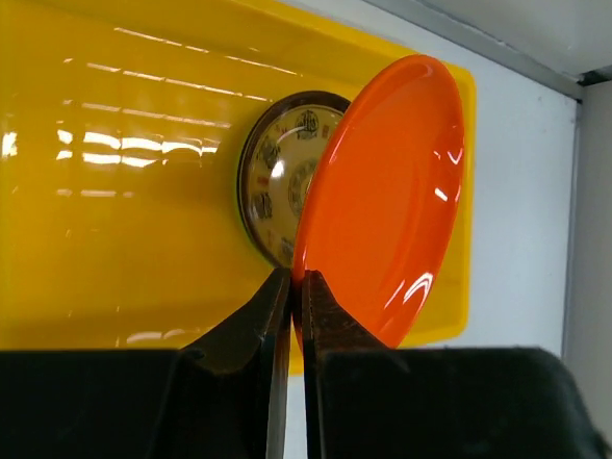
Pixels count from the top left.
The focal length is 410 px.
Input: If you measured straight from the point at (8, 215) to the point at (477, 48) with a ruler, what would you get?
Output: 48.5 cm.
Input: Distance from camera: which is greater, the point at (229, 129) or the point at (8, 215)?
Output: The point at (229, 129).
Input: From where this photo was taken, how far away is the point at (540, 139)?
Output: 56.3 cm.
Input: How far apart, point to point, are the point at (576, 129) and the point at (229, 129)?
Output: 58.5 cm.
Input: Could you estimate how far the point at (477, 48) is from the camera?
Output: 47.1 cm.
